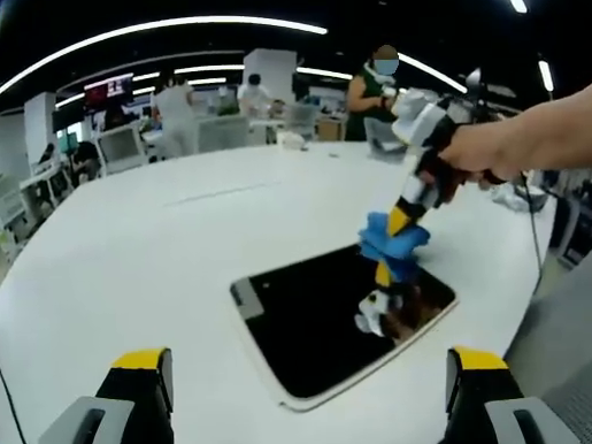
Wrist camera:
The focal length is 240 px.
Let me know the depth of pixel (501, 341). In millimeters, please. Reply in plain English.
Around 171 millimetres.
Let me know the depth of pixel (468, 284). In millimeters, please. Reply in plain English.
Around 261 millimetres.
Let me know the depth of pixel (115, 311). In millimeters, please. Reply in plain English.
Around 212 millimetres.
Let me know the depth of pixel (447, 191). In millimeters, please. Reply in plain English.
Around 260 millimetres.
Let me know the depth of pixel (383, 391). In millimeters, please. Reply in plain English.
Around 149 millimetres.
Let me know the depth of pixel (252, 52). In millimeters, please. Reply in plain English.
Around 4639 millimetres.
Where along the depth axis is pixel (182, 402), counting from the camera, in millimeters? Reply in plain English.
136 millimetres, roughly.
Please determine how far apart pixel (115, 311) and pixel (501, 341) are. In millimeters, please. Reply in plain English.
Close to 440 millimetres.
